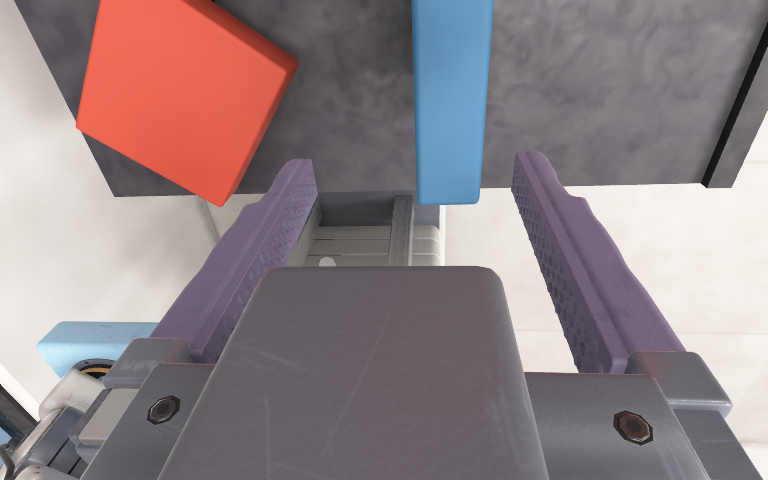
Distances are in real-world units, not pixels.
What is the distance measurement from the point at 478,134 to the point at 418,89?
2.11 inches

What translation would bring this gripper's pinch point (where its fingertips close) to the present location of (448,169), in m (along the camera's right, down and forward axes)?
(0.038, -0.026, 0.140)

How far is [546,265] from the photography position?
0.117m

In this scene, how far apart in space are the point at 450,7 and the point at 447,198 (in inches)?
5.20

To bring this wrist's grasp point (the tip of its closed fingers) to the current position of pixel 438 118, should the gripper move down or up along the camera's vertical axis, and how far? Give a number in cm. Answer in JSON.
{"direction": "up", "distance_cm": 5.9}

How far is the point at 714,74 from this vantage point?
468 millimetres

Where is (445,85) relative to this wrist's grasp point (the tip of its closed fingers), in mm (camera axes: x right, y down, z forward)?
(30, -77, 105)

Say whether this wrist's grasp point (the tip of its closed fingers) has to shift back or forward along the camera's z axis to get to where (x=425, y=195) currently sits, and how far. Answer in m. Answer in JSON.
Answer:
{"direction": "forward", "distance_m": 0.154}

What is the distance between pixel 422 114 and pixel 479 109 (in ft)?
0.129

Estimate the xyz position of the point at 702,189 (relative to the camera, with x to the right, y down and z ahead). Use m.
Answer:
(1.096, -0.174, 1.387)

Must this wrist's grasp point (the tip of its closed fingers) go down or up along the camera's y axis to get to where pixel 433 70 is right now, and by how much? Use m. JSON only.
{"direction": "up", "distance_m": 0.085}

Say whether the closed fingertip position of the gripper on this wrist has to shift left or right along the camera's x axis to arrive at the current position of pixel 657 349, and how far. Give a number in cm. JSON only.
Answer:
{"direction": "right", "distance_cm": 4.0}

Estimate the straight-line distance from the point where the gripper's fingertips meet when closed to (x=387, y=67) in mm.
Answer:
376

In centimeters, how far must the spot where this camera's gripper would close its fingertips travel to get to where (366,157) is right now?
40.9

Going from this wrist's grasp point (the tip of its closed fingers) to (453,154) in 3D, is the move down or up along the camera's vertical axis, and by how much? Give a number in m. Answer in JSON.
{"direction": "up", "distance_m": 0.036}

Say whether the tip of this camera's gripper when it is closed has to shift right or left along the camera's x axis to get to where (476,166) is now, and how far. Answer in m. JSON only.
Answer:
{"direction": "right", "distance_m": 0.058}

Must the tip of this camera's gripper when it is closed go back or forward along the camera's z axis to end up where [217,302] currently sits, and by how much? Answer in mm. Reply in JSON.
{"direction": "back", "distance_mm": 69}

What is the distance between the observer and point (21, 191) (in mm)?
892

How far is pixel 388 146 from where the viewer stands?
552 mm

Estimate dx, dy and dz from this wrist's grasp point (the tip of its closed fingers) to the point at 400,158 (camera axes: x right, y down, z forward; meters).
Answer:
(0.012, -0.086, 0.394)
